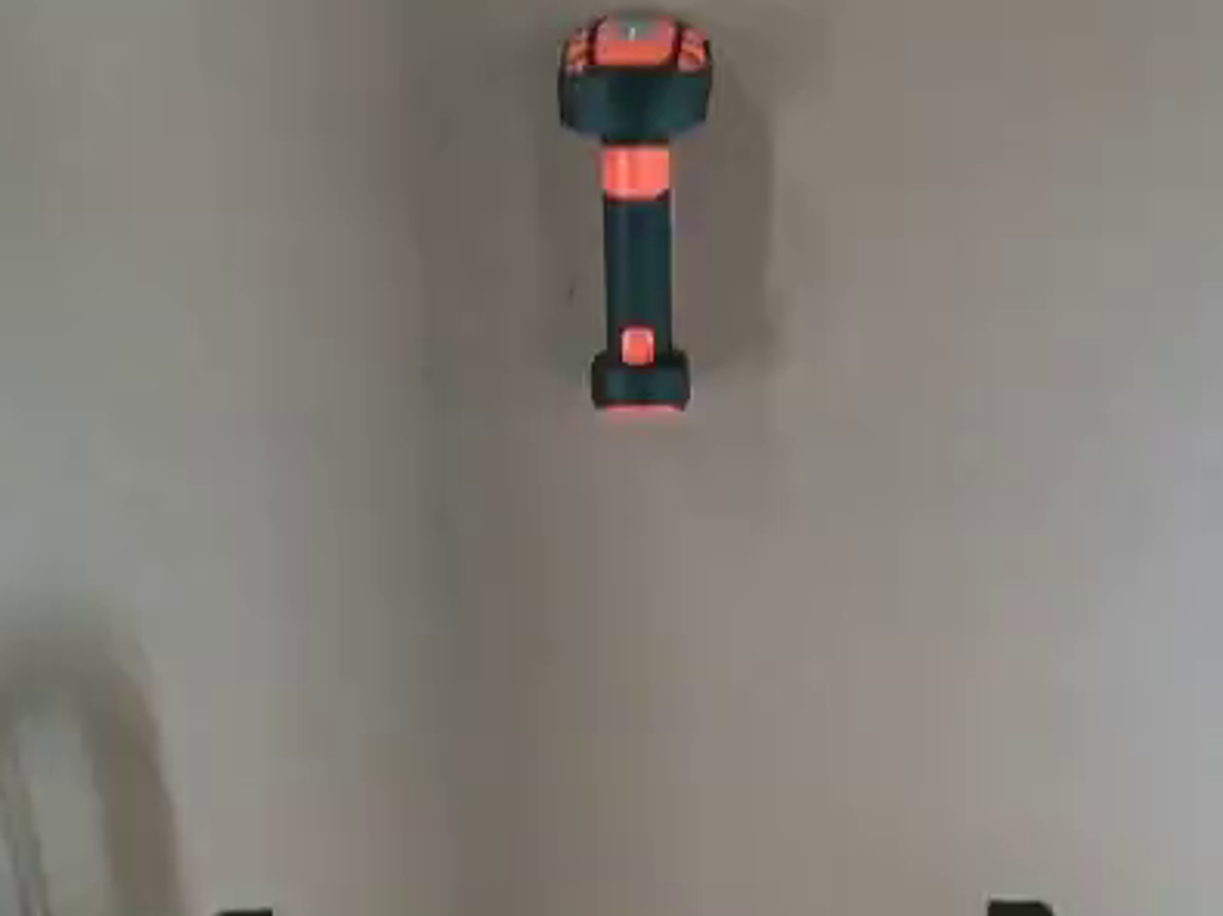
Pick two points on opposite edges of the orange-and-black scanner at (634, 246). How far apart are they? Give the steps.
Real size ≈ 18.5 cm
Opposite edges: (634, 13), (634, 410)
Size in pixels = 410 - 13 = 397 px
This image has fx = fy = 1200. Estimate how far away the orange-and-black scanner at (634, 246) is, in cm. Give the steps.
Depth = focal length * real size / size in pixels = 1200 * 18.5 / 397 = 55.9 cm
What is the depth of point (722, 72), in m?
0.607
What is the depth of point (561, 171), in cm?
61.5
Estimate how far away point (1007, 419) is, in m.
0.640
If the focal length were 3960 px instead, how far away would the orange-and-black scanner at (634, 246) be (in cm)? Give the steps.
Depth = focal length * real size / size in pixels = 3960 * 18.5 / 397 = 184.5 cm
